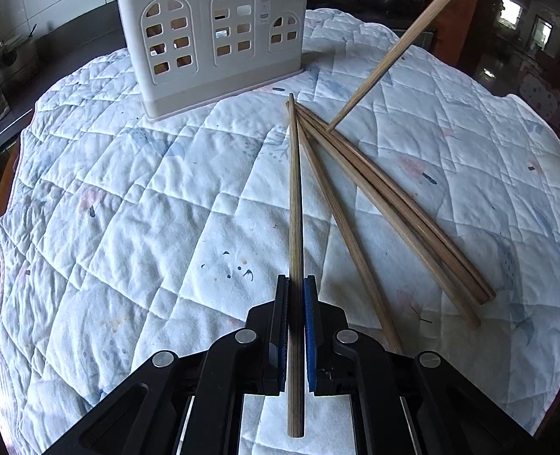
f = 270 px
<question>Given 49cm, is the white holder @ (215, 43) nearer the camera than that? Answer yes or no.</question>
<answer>Yes.</answer>
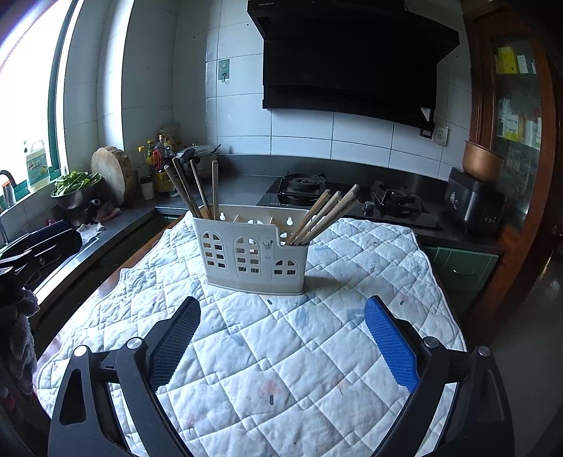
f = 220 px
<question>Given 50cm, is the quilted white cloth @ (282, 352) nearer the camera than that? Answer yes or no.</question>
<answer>Yes.</answer>
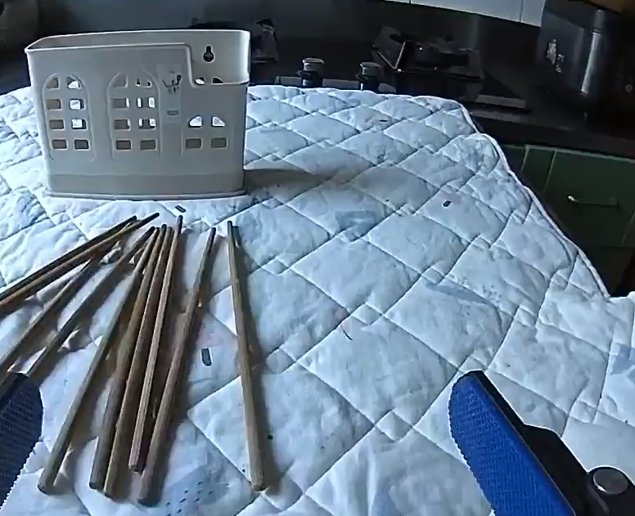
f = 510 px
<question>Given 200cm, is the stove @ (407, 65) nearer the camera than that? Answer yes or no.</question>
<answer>Yes.</answer>
